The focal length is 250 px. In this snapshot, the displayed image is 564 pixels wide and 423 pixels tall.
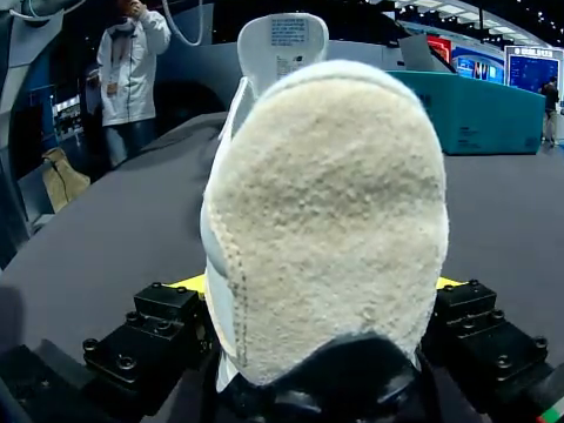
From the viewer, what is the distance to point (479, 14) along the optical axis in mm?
2832

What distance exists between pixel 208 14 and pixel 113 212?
9.098ft

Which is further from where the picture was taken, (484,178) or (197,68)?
(197,68)

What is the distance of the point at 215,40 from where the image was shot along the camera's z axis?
2106mm

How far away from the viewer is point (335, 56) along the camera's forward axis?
214.7 centimetres

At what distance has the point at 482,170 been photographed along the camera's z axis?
28.1cm

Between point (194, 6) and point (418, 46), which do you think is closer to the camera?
point (418, 46)

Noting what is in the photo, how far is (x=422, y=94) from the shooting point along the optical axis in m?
0.39

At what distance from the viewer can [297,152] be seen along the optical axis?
5.3cm

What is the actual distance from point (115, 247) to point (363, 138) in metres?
0.24

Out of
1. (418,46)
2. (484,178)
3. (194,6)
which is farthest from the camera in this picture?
(194,6)

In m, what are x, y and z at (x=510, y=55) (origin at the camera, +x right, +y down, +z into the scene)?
(4.961, -3.327, 2.866)

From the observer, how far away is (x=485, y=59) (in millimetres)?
3143

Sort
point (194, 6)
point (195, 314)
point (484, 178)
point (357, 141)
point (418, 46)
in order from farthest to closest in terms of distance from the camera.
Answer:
point (194, 6) → point (418, 46) → point (484, 178) → point (195, 314) → point (357, 141)

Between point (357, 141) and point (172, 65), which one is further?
point (172, 65)

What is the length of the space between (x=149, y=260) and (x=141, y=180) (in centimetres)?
20.1

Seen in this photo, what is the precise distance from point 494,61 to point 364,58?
13.329 feet

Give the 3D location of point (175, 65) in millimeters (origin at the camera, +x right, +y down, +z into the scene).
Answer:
(-1199, -1498, 2157)

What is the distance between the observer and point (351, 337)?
0.05 m

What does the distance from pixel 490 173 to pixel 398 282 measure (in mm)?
358

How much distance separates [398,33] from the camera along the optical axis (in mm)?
2001

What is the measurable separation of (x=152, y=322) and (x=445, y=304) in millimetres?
95

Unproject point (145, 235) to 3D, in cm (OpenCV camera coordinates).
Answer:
(-13.1, 2.6, 21.3)
